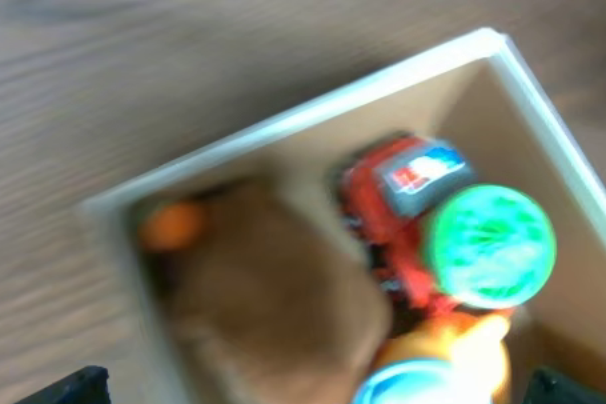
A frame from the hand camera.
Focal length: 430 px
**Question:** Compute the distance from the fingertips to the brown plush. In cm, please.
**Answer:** The straight-line distance between the gripper tips and the brown plush is 8.5 centimetres.

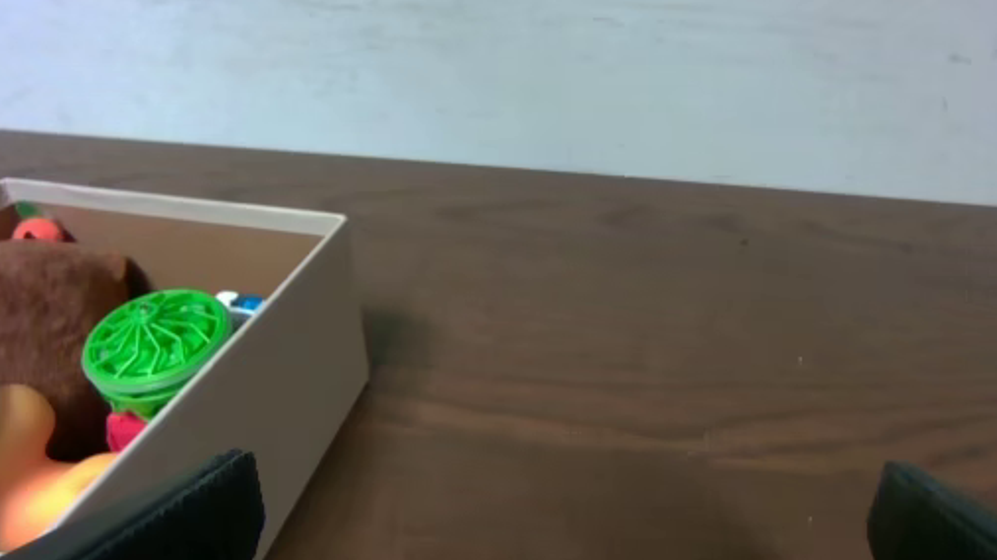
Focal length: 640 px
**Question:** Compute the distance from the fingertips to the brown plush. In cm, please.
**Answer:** The straight-line distance between the gripper tips and the brown plush is 27.5 centimetres.

